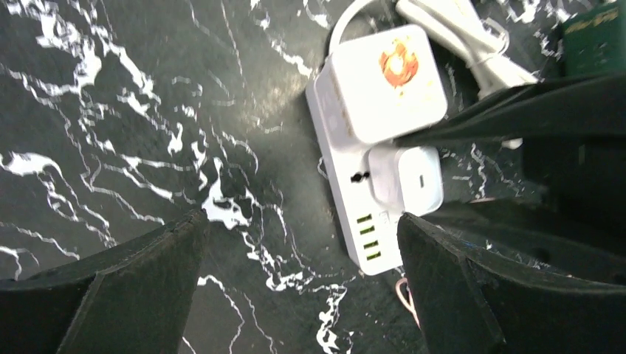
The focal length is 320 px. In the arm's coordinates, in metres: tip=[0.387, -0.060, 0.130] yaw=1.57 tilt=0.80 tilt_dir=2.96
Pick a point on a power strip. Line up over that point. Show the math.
Power strip: at (368, 217)
Where the gripper would land: (277, 188)
Offset right in the picture ≈ 0.066 m
Offset up in the picture ≈ -0.019 m
Picture right, in the arm's axes = (cos(yaw), sin(yaw)) = (cos(1.57), sin(1.57)) = (0.001, 1.000)
Picture up, in the arm's axes = (-sin(yaw), cos(yaw)) = (-1.000, 0.001)
Move = offset right * picture right + offset up * picture up = 0.066 * (0.001, 1.000) + (-0.019) * (-1.000, 0.001) = (0.019, 0.066) m
Goal = tip + move = (0.387, -0.060) + (0.019, 0.066) = (0.406, 0.006) m
Distance to move = sqrt(0.019^2 + 0.066^2) = 0.069 m
Already lined up (within 0.02 m)? 0.069 >= 0.02, so no
